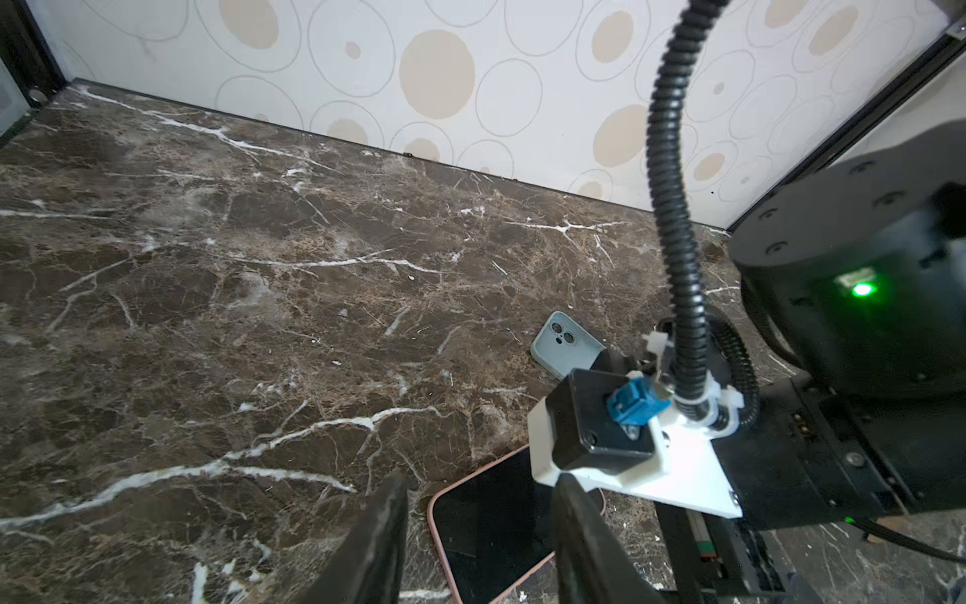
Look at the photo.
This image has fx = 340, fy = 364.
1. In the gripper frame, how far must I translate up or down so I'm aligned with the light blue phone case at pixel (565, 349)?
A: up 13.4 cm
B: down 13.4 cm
B
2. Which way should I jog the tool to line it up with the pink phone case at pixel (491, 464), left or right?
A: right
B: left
A
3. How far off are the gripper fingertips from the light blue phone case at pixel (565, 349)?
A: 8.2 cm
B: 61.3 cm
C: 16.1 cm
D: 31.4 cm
D
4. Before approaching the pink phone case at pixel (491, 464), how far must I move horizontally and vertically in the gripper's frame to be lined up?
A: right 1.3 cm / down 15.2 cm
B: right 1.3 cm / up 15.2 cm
A
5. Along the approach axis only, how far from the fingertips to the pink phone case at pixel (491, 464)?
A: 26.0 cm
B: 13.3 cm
B
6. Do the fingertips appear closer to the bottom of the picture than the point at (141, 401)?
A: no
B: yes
B
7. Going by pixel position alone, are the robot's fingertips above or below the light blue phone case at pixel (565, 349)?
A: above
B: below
B
